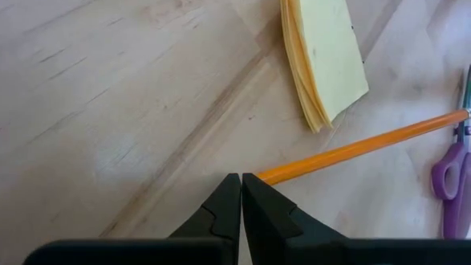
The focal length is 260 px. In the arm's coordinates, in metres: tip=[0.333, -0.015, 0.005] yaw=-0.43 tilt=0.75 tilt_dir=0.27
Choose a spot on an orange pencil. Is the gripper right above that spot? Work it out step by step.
Orange pencil: pixel (290, 170)
Where the gripper would land: (239, 185)
Gap right in the image ~ 0.028 m
Gap up in the image ~ 0.005 m
Image right, in the arm's axes = (cos(yaw), sin(yaw)) = (cos(-0.43), sin(-0.43)) = (0.909, -0.417)
Image up, in the arm's axes = (-sin(yaw), cos(yaw)) = (0.417, 0.909)
Move = gap right * image right + gap up * image up = 0.028 * (0.909, -0.417) + 0.005 * (0.417, 0.909) = (0.028, -0.007) m
Goal = tip + move = (0.333, -0.015) + (0.028, -0.007) = (0.361, -0.022) m
Length of the move = sqrt(0.028**2 + (-0.007)**2) = 0.029 m
Lined up (within 0.02 m)? 0.029 >= 0.02, so no
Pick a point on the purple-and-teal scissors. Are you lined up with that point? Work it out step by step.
Purple-and-teal scissors: pixel (452, 169)
Where the gripper would land: (239, 185)
Gap right in the image ~ 0.236 m
Gap up in the image ~ 0.005 m
Image right, in the arm's axes = (cos(yaw), sin(yaw)) = (cos(-0.43), sin(-0.43)) = (0.909, -0.417)
Image up, in the arm's axes = (-sin(yaw), cos(yaw)) = (0.417, 0.909)
Move = gap right * image right + gap up * image up = 0.236 * (0.909, -0.417) + 0.005 * (0.417, 0.909) = (0.217, -0.094) m
Goal = tip + move = (0.333, -0.015) + (0.217, -0.094) = (0.550, -0.109) m
Length of the move = sqrt(0.217**2 + (-0.094)**2) = 0.236 m
Lined up (within 0.02 m)? 0.236 >= 0.02, so no
